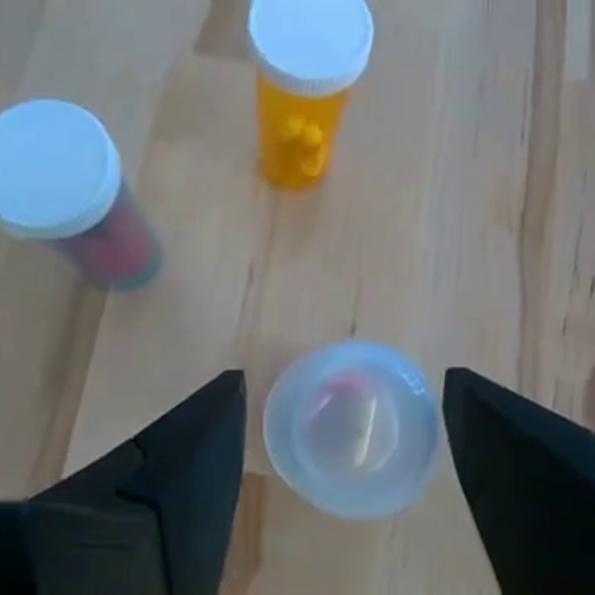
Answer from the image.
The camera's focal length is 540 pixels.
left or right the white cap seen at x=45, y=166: left
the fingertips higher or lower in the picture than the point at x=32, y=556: higher
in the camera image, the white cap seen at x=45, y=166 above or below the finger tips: above
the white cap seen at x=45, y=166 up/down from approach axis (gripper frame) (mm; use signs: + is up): 44
